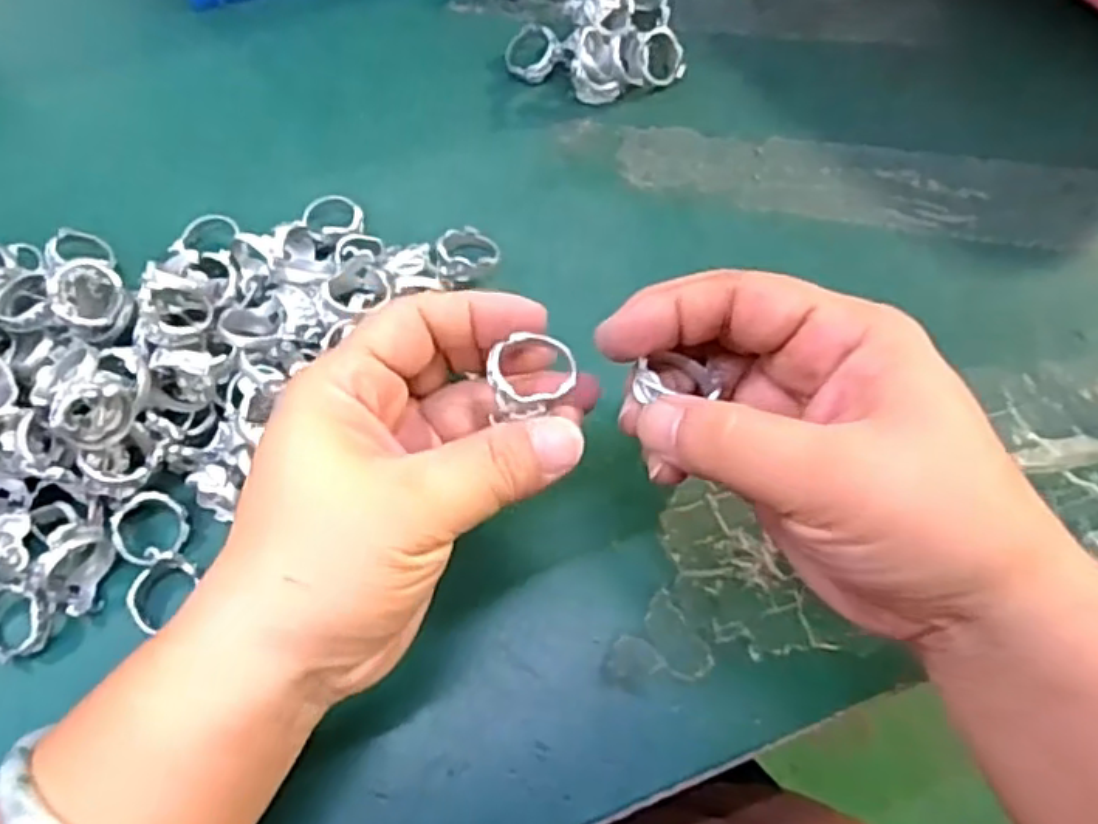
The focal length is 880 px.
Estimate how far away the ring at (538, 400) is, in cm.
24.9
